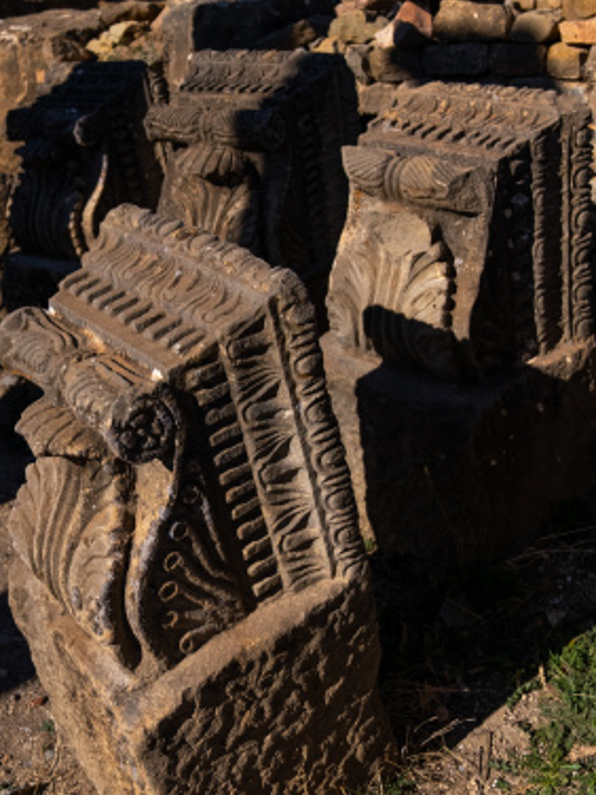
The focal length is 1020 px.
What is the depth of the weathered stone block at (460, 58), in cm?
508.2
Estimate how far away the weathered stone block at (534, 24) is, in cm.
484.8
